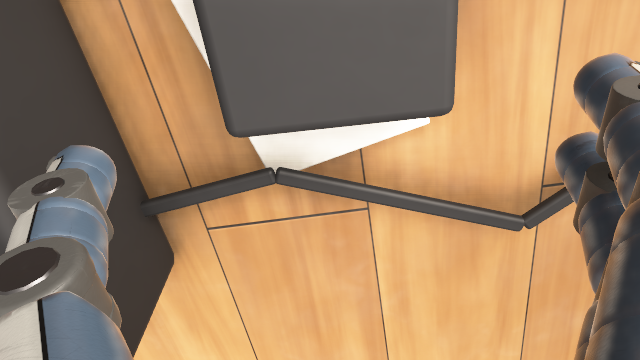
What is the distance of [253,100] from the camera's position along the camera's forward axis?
0.765 ft

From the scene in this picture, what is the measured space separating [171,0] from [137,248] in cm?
16.3

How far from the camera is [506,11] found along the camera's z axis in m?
0.259

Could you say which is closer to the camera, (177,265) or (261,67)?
(261,67)

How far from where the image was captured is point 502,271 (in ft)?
1.211

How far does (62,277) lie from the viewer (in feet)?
0.252

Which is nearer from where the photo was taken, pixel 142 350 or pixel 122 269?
pixel 122 269

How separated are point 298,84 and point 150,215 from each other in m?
0.159

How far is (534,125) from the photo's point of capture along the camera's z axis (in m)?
0.297

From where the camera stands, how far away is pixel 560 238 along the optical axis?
1.147ft

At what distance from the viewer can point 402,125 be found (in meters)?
0.294

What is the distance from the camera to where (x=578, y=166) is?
0.383 feet

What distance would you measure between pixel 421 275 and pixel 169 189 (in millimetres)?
219

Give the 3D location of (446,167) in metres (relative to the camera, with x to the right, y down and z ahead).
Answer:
(0.092, -0.009, 0.316)

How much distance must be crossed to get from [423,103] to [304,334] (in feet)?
0.891

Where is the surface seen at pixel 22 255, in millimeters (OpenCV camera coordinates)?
(-57, 14, 83)

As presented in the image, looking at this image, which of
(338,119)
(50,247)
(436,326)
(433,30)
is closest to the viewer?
(50,247)

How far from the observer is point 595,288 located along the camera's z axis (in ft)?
0.300

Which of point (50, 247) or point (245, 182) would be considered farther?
point (245, 182)

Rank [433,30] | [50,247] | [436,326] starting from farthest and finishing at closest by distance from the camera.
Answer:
[436,326], [433,30], [50,247]

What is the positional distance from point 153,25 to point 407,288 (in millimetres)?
285

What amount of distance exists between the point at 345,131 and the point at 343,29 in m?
0.094

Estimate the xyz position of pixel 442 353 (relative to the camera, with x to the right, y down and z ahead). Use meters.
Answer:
(0.121, 0.171, 0.428)
